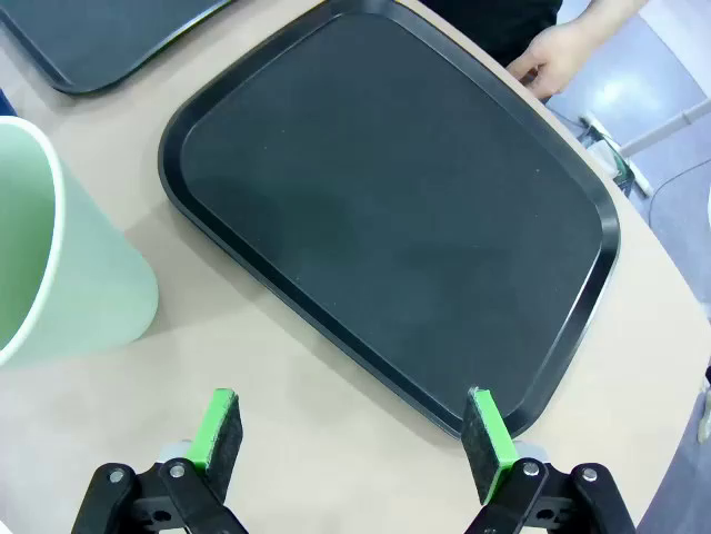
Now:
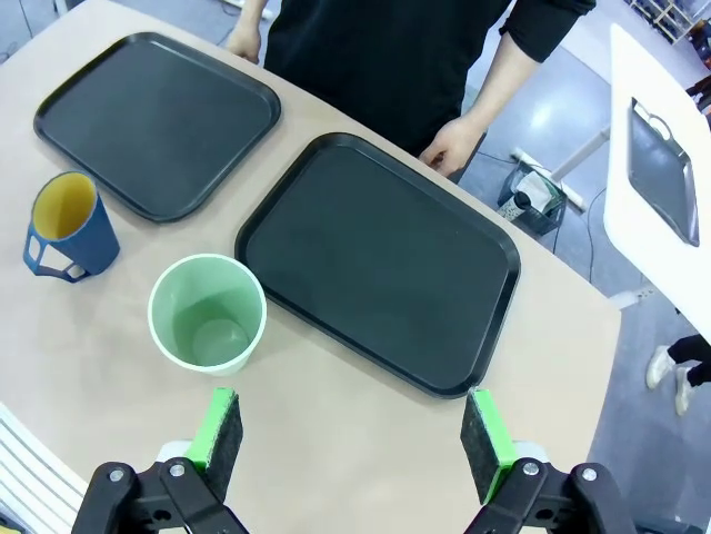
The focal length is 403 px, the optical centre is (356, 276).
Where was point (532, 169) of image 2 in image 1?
[602, 138]
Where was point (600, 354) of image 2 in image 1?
[685, 391]
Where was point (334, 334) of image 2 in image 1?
[305, 307]
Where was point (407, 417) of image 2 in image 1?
[406, 464]
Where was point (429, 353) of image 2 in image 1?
[464, 363]
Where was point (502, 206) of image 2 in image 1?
hidden
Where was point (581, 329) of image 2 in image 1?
[673, 354]
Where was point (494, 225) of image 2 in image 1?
[594, 175]
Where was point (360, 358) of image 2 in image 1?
[345, 355]
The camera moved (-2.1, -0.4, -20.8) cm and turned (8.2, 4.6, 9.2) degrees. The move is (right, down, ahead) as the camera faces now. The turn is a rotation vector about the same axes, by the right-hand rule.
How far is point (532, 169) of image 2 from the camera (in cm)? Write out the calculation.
Same point in image 1: (602, 138)
Lens distortion: too large to triangulate
Depth by eye ≈ 173.0 cm
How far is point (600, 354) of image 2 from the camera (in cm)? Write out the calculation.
Same point in image 1: (685, 391)
Lens distortion: too large to triangulate
Depth by eye ≈ 55.8 cm
